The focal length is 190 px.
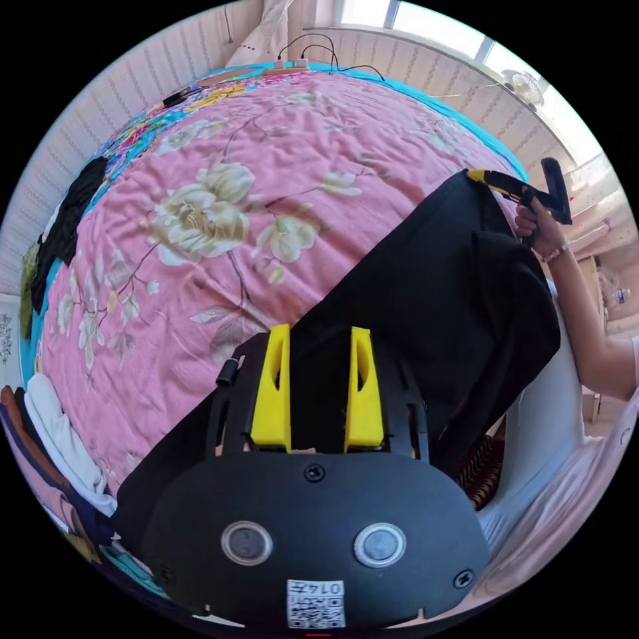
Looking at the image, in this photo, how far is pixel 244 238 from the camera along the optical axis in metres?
0.193

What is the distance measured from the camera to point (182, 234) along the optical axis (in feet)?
0.647

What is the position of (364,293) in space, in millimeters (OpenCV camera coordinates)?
(42, -32, 179)

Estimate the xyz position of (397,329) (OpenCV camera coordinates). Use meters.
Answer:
(0.075, 0.003, 0.176)

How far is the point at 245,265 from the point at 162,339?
0.140 m

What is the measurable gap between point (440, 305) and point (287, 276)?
0.168 m

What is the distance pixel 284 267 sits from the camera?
18.8cm

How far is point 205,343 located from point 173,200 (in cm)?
24.6

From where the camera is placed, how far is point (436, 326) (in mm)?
179

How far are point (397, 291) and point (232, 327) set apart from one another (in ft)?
0.573

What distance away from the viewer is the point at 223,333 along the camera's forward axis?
182 millimetres

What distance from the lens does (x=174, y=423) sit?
0.541 ft

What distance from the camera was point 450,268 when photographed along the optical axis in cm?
18.8

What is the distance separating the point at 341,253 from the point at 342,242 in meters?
0.014

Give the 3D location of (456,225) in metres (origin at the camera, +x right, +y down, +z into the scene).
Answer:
(0.188, -0.140, 0.197)

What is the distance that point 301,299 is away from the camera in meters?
0.185

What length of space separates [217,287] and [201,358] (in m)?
0.079

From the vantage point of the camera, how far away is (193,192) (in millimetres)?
202
